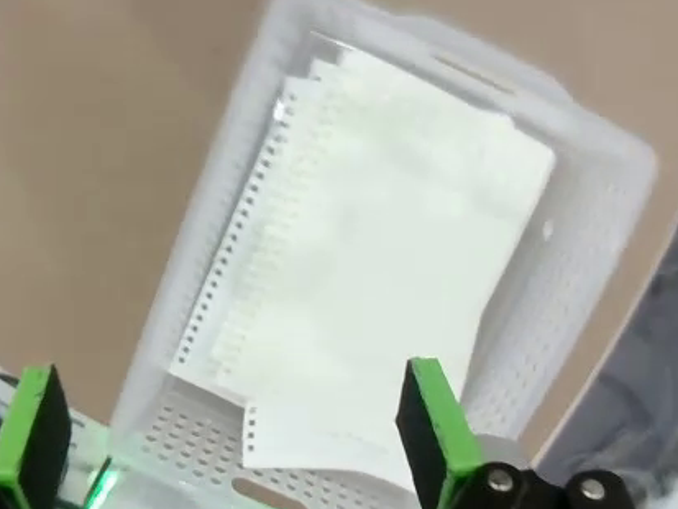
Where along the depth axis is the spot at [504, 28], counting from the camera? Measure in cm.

The camera is 33.7 cm from the spot at [504, 28].

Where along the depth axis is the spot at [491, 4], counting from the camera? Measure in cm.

The camera is 33.3 cm from the spot at [491, 4].

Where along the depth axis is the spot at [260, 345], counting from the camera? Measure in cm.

The camera is 37.7 cm from the spot at [260, 345].

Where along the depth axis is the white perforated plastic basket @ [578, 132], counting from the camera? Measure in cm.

The camera is 30.7 cm from the white perforated plastic basket @ [578, 132].

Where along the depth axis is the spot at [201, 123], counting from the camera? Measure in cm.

The camera is 35.3 cm from the spot at [201, 123].

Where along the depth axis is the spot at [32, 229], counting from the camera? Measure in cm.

The camera is 37.0 cm from the spot at [32, 229].

